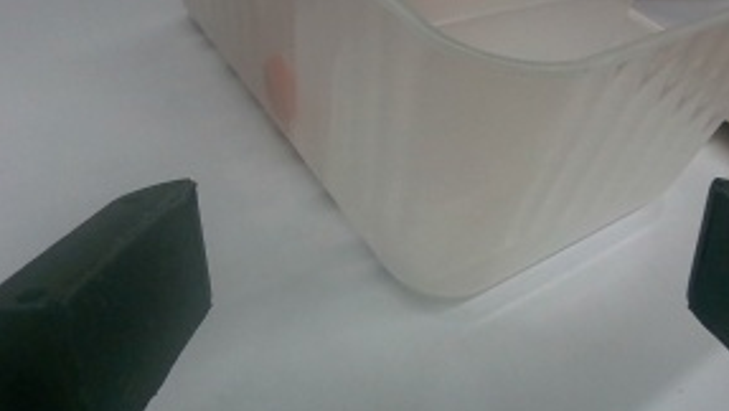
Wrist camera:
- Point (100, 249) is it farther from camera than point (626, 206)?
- No.
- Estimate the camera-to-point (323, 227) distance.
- Approx. 19.3 cm.
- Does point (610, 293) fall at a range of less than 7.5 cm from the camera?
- No.
